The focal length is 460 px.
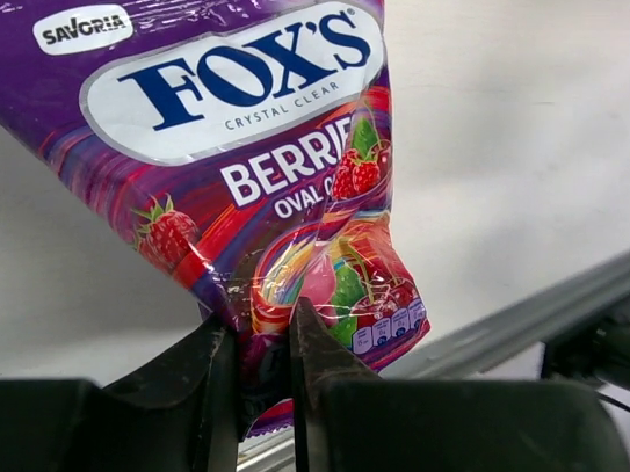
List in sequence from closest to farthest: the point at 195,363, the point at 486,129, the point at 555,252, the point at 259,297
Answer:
the point at 195,363, the point at 259,297, the point at 486,129, the point at 555,252

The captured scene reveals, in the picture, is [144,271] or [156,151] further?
[144,271]

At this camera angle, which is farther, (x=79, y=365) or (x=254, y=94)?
(x=79, y=365)

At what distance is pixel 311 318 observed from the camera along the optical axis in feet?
0.387

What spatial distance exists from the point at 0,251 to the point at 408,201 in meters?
0.211

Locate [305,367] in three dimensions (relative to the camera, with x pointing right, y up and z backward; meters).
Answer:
(-0.002, -0.025, -0.086)

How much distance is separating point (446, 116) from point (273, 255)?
210mm

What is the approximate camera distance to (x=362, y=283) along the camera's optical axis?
0.471 ft

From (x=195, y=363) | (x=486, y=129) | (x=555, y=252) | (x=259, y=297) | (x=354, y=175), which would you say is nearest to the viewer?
(x=195, y=363)

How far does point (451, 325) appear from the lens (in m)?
0.331

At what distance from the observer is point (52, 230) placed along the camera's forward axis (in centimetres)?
16.4

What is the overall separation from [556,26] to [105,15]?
337 millimetres

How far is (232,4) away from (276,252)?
0.219 feet

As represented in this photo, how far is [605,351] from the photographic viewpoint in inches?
18.17

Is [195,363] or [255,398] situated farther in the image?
[255,398]

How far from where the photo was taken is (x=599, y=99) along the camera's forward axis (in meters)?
0.399

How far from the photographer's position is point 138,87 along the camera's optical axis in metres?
0.106

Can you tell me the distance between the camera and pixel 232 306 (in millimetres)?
106

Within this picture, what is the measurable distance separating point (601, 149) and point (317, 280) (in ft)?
1.284

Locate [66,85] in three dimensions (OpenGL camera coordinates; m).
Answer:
(-0.056, 0.034, -0.099)

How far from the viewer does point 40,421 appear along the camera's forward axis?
0.100ft

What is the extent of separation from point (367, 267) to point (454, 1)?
0.667 feet

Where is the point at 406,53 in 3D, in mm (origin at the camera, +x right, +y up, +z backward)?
(50, 100, -257)
